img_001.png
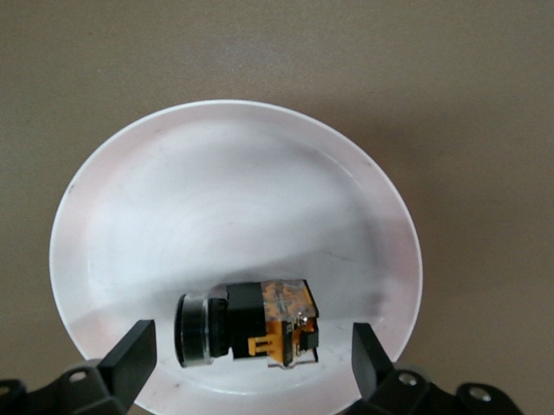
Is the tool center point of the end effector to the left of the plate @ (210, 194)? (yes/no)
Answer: no
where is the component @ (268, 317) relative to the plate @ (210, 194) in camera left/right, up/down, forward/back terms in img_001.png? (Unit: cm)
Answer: right by 3.0 cm; down by 5.8 cm; back by 1.8 cm
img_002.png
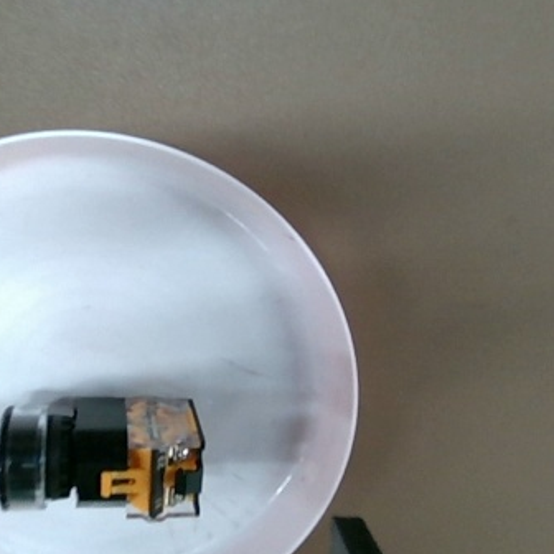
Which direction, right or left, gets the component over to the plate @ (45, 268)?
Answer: left
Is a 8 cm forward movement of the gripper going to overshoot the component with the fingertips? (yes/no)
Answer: yes
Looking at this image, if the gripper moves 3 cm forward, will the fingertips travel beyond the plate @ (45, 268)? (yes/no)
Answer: no
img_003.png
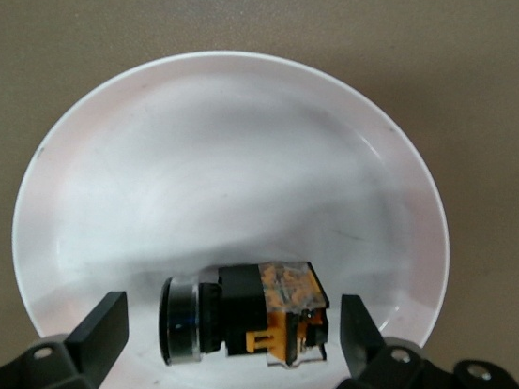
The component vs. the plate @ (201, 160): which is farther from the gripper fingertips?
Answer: the plate
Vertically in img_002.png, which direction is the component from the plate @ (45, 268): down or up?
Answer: down
